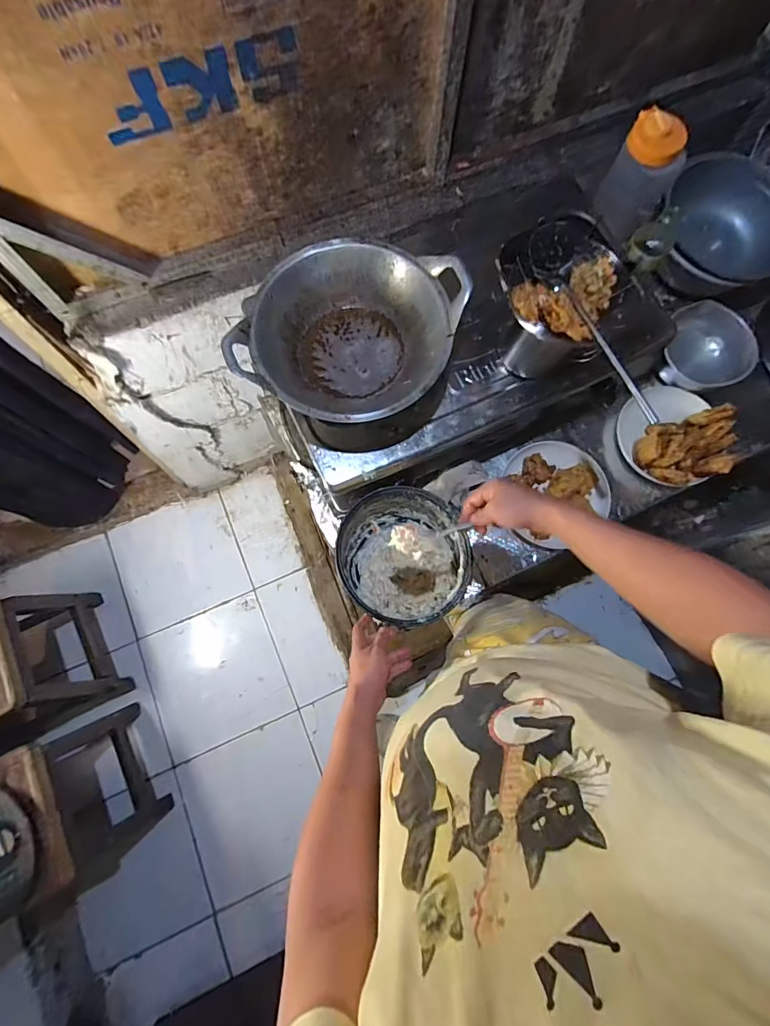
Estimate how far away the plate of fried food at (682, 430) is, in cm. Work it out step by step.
Opposite edges: (615, 437), (736, 437)
True span ~ 25.0 cm
Span in the image = 736 - 615 = 121 px
Focal length ~ 430 px
Depth = focal length * true span / span in the image = 430 * 25.0 / 121 = 88.8 cm
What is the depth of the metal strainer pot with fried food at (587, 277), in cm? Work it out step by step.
Opposite edges: (561, 216), (561, 365)
True span ~ 24.7 cm
Span in the image = 365 - 216 = 149 px
Depth = focal length * true span / span in the image = 430 * 24.7 / 149 = 71.3 cm
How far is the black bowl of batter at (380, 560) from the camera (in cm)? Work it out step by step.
Opposite edges: (403, 486), (403, 629)
True span ~ 26.4 cm
Span in the image = 629 - 486 = 143 px
Depth = focal length * true span / span in the image = 430 * 26.4 / 143 = 79.4 cm
